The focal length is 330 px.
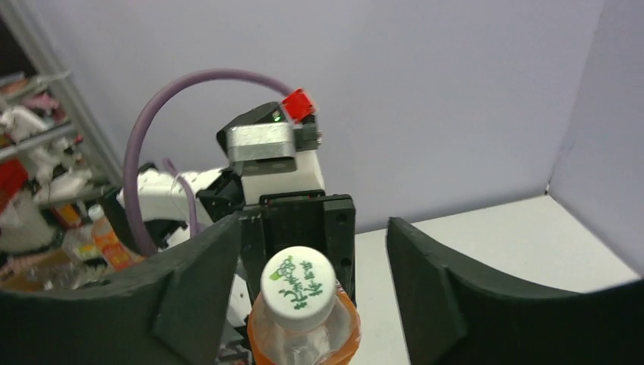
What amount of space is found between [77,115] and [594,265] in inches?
43.49

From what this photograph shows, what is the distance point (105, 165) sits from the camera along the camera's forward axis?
2.235 ft

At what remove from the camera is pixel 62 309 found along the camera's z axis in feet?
0.15

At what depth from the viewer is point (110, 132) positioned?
2.173 feet

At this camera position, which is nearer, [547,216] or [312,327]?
[312,327]

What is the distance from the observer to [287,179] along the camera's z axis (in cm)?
24.0

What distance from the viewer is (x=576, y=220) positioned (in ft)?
2.68

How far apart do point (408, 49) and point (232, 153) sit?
545mm

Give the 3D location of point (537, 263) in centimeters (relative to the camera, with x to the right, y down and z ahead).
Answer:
(49.1, 18.3, 73.6)

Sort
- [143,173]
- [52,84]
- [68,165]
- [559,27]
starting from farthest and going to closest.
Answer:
[68,165] → [559,27] → [52,84] → [143,173]

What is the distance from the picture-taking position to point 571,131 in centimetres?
78.1

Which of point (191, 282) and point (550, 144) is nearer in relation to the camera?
point (191, 282)

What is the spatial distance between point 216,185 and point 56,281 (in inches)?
49.85

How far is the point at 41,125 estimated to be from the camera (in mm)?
1132

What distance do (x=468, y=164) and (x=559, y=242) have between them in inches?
10.77

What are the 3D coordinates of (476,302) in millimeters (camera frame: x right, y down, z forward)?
(32, 25, 67)

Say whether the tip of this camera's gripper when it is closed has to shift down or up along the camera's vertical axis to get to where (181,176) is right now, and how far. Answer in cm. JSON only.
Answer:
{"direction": "up", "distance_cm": 2.5}

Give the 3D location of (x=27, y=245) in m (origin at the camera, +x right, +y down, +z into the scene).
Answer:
(-2.043, 0.447, 2.277)

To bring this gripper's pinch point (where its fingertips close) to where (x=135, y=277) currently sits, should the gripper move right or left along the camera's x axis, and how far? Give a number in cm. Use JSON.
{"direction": "left", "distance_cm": 4.1}

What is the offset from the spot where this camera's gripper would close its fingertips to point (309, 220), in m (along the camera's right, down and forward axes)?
(-0.004, 0.010, 0.091)

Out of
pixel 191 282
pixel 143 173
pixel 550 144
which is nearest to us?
pixel 191 282

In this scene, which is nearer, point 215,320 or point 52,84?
point 215,320

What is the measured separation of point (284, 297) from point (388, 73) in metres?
0.62

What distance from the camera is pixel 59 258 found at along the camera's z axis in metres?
1.30

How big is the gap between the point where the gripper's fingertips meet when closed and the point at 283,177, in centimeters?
9.4

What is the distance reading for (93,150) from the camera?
2.169ft

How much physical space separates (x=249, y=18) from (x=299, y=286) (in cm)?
56.6
